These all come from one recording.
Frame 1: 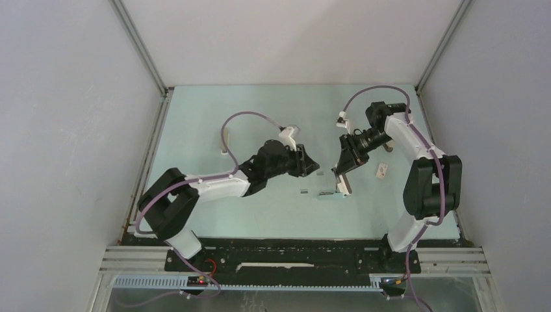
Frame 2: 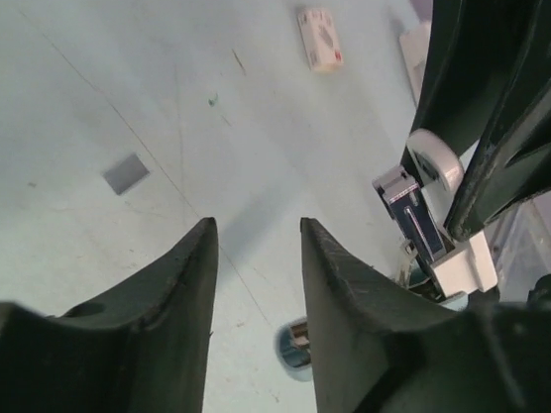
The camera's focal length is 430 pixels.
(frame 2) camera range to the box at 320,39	38.5 centimetres
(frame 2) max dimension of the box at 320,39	6.0 centimetres
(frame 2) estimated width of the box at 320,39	3.3 centimetres
